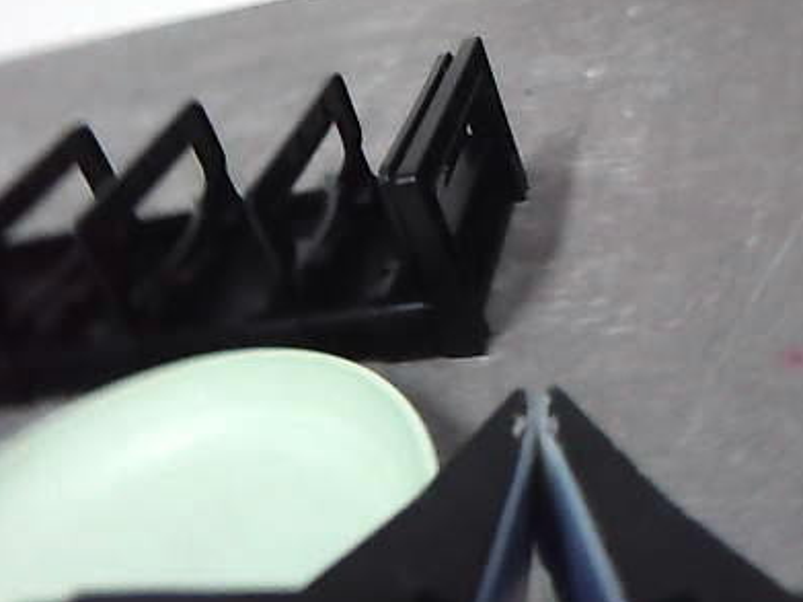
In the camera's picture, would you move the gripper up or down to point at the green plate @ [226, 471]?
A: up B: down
B
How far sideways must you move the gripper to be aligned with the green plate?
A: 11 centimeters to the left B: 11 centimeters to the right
A
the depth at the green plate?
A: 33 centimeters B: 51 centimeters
A
